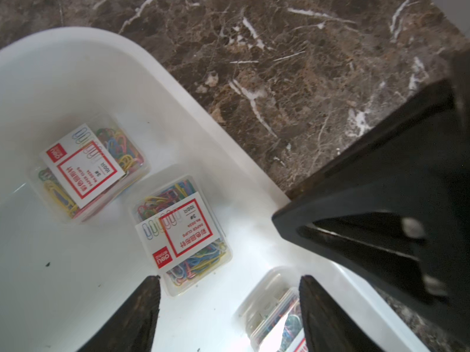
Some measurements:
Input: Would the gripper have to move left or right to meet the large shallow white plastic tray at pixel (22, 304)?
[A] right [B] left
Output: B
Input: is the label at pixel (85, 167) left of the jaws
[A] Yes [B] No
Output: A
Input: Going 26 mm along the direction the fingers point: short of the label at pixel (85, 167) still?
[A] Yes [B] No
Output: A
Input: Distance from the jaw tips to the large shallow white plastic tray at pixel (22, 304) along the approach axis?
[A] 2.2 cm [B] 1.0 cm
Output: A
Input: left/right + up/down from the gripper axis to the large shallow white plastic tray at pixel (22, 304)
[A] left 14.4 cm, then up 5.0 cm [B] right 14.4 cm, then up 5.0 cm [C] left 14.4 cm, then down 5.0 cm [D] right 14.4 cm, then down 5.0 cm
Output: C
